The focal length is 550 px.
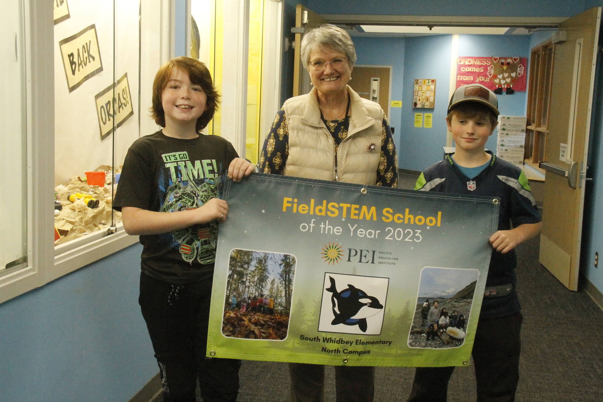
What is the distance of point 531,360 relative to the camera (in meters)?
3.03

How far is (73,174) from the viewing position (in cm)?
236

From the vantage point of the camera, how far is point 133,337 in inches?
91.2

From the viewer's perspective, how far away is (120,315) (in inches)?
86.1

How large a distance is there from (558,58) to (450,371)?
4.11m

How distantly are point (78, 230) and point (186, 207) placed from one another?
2.38 feet

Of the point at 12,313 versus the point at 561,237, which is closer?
the point at 12,313

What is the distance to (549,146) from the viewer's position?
4984 millimetres

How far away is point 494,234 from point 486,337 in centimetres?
32

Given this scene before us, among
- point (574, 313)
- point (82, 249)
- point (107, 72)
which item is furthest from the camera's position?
point (574, 313)

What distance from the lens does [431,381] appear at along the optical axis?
5.53ft

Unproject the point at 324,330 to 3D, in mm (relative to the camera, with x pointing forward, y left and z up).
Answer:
(1484, -61, -349)

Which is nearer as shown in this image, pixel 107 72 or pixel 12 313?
pixel 12 313

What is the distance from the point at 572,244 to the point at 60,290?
387 centimetres

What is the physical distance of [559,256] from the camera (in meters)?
4.59

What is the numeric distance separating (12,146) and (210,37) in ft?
6.94

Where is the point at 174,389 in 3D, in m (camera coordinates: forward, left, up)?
(1.61, 0.37, -0.55)

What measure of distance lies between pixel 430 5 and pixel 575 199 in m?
2.17

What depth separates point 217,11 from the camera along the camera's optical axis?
349cm

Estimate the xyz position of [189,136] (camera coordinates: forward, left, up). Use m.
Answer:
(1.59, 0.32, 0.19)

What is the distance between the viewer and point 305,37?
68.2 inches

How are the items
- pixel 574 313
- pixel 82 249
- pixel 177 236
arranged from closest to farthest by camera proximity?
1. pixel 177 236
2. pixel 82 249
3. pixel 574 313
